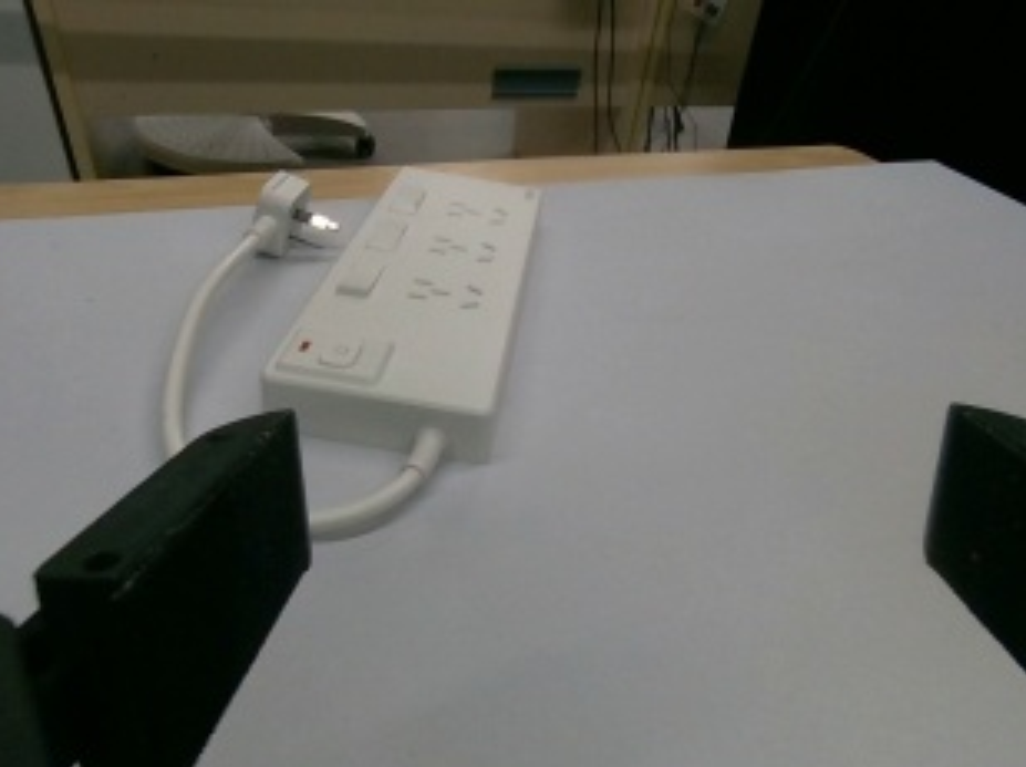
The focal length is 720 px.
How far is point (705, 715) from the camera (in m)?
0.207
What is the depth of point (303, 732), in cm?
18.8
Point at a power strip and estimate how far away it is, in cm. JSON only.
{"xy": [390, 363], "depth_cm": 27.7}
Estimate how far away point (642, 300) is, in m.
0.391
